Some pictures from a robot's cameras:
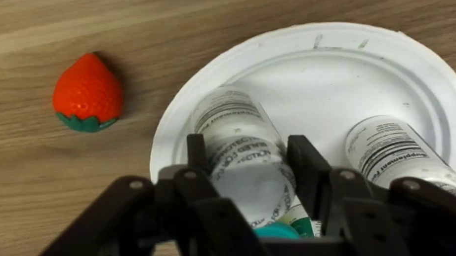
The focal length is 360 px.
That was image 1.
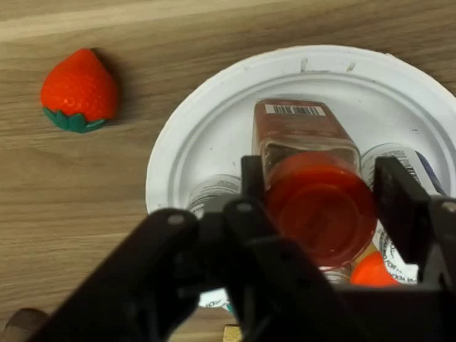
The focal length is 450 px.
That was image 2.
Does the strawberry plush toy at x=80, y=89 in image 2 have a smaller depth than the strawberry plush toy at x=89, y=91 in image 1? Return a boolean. false
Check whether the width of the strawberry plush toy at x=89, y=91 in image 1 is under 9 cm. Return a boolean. true
